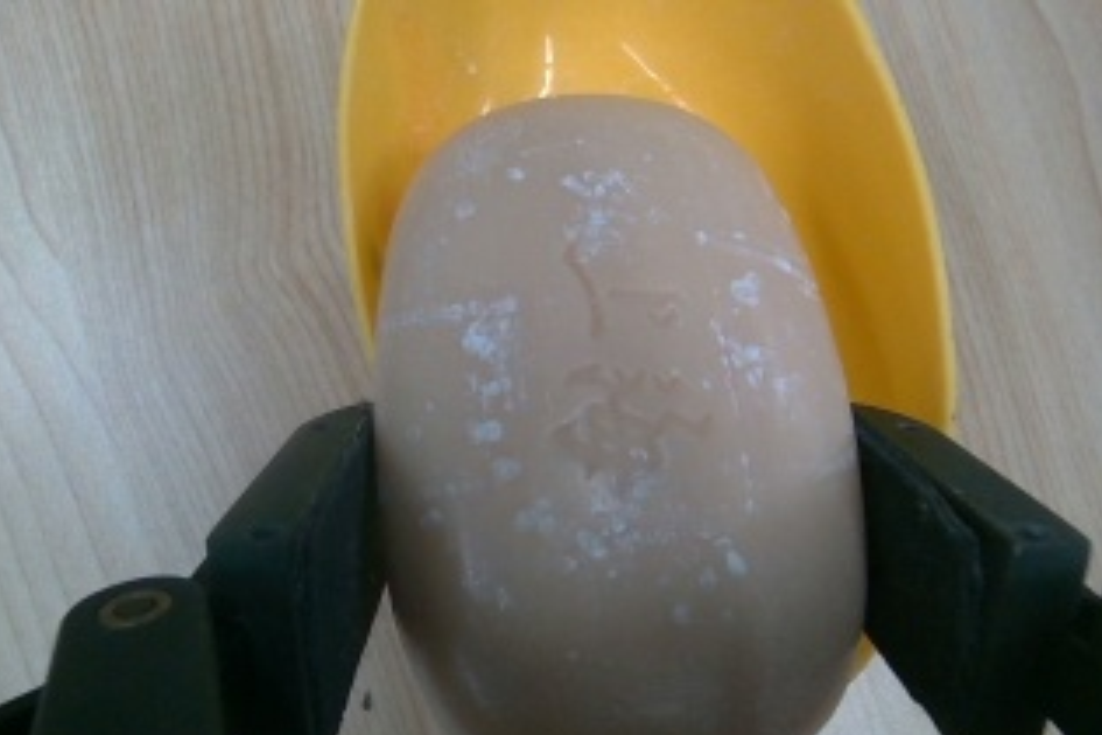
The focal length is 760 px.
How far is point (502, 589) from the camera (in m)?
0.074
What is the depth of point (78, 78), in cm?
16.1
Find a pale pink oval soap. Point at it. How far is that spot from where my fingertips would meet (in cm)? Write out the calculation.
Where the fingertips would meet: at (607, 478), depth: about 11.2 cm
Pale pink oval soap: at (617, 463), depth: about 7.4 cm
Ahead = object depth - fingertip depth = 7.4 - 11.2 = -3.8 cm
Right of the fingertips: about -0.2 cm
Down from the fingertips: about -0.4 cm
Distance = sqrt(ahead^2 + right^2 + down^2) = sqrt((-3.8)^2 + (-0.2)^2 + (-0.4)^2) = 3.8 cm
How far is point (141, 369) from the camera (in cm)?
15.7
